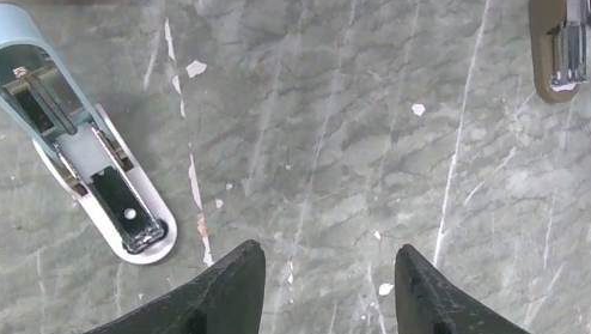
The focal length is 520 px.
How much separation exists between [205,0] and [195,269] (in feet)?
0.392

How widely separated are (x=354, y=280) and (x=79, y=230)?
0.128m

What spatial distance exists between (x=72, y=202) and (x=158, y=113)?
0.167ft

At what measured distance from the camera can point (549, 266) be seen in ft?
0.965

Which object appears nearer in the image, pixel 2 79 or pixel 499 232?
pixel 2 79

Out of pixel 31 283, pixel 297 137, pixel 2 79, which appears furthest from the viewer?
pixel 297 137

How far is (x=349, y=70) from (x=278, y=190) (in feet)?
0.226

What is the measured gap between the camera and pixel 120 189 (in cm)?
21.2

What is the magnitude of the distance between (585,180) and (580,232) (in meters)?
0.033

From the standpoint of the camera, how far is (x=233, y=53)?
239mm

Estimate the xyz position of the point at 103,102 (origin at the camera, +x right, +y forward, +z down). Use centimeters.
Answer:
(-7.9, 22.5, -2.6)

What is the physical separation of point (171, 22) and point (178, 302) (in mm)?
161

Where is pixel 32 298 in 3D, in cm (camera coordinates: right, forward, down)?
(-10.6, 21.9, 5.4)

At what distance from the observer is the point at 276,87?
0.804ft

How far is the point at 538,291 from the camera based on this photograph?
0.959 feet

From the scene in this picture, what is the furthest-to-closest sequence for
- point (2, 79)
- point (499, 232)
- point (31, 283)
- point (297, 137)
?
1. point (499, 232)
2. point (297, 137)
3. point (31, 283)
4. point (2, 79)

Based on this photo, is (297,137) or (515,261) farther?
(515,261)

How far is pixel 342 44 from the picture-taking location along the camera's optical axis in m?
0.254

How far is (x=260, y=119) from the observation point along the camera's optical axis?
0.798 feet

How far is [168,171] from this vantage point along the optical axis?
232 mm

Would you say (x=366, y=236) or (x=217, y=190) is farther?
(x=366, y=236)

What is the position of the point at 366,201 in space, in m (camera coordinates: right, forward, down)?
(0.037, 0.259, 0.018)

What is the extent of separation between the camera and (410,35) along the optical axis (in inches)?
10.40
